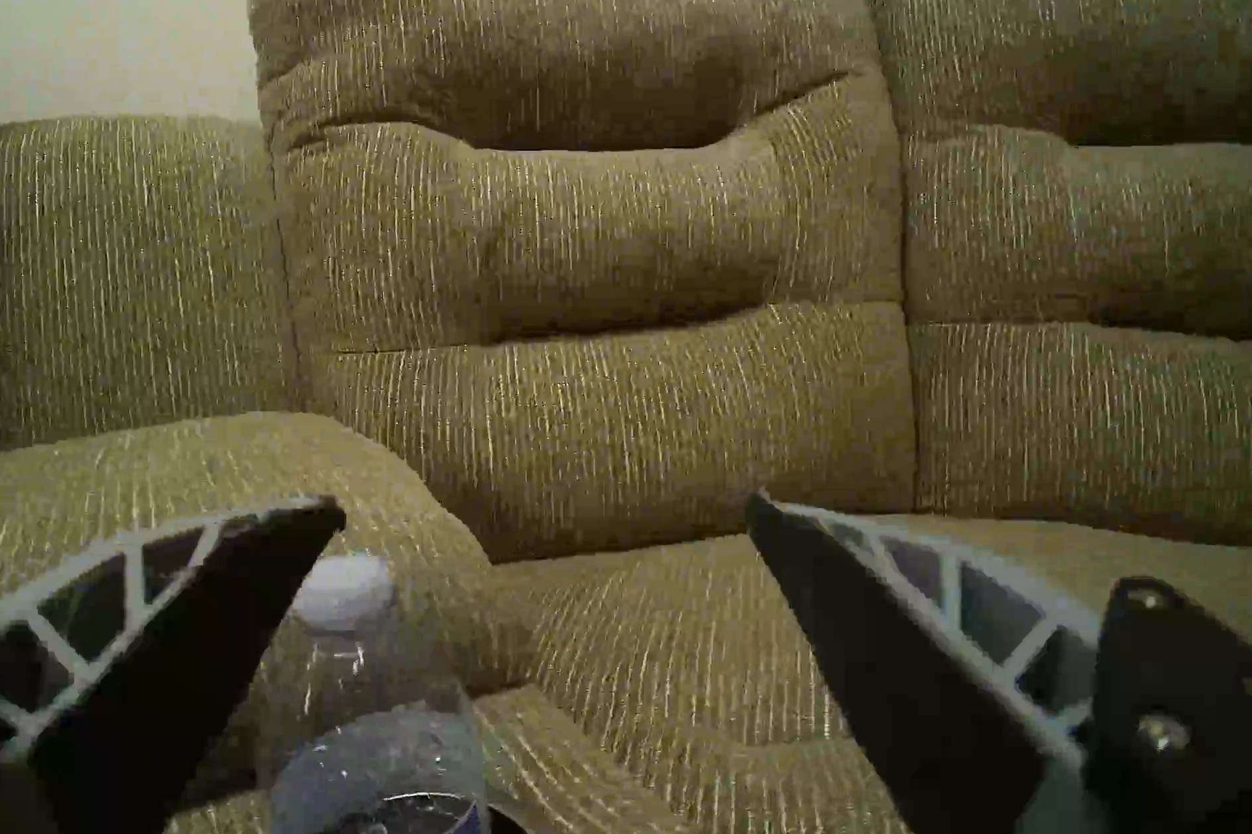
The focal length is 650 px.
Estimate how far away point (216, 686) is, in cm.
7.8
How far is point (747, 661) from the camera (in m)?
0.377
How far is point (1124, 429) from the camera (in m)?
0.523
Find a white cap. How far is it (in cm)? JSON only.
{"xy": [349, 587], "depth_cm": 17.1}
